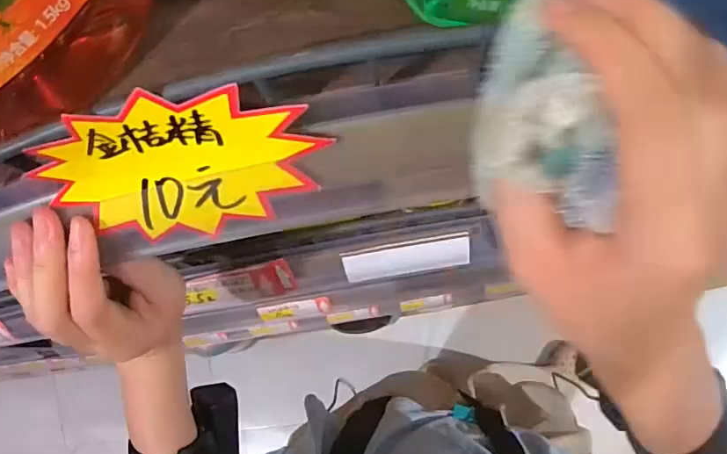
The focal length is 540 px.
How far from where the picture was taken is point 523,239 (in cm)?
15.7

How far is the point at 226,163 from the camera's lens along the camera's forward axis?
0.182 m

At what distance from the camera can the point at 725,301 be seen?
1308mm

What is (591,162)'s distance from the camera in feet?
0.443

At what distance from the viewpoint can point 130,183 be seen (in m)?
0.185

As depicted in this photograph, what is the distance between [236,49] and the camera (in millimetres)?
193

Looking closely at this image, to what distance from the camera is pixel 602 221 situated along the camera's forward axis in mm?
139
